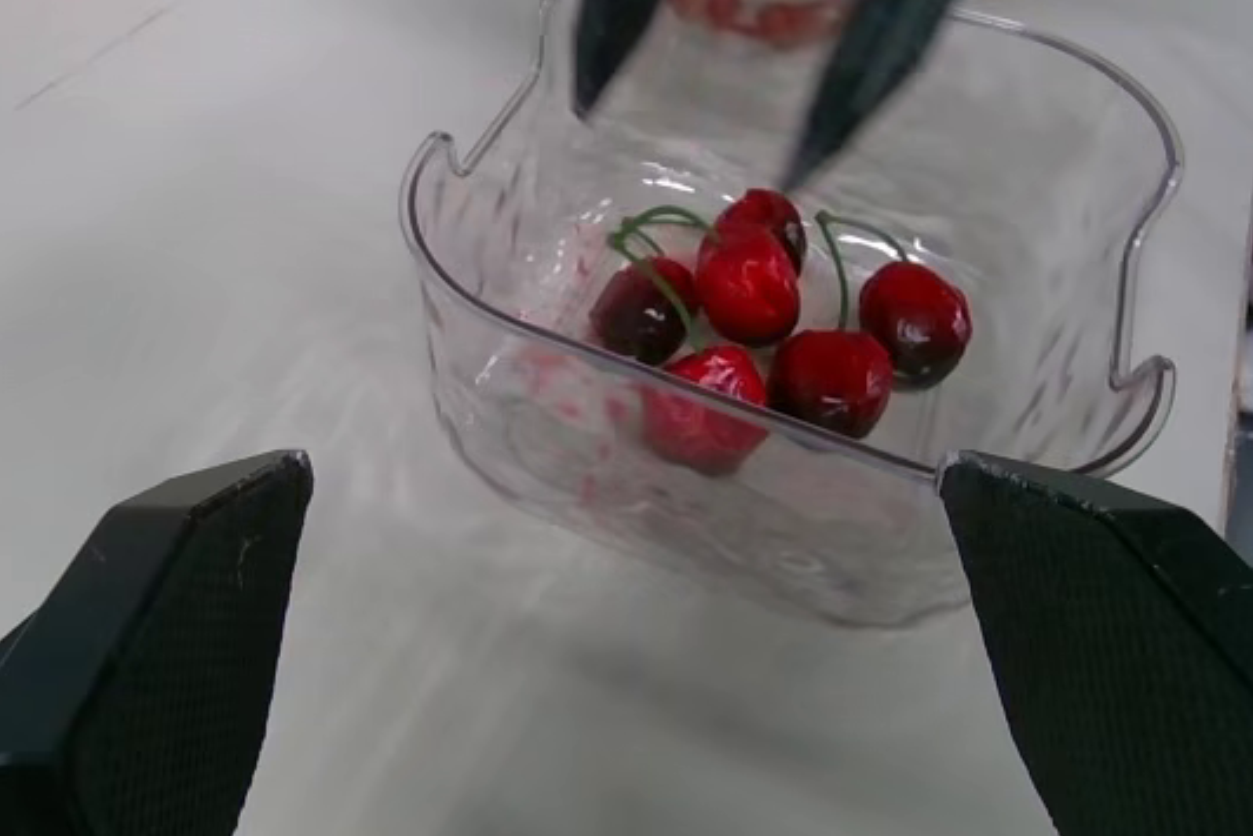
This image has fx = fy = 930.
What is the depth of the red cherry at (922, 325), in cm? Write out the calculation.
Actual size: about 3.2 cm
Edge pixels: (885, 267), (950, 368)
Size in the image = sqrt((950 - 885)^2 + (368 - 267)^2) = 120 px
Distance from the camera = focal length * actual size / size in the image = 930 * 3.2 / 120 = 24.8 cm
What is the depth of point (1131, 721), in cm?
6.9
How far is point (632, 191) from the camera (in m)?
0.29
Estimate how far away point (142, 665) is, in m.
0.06
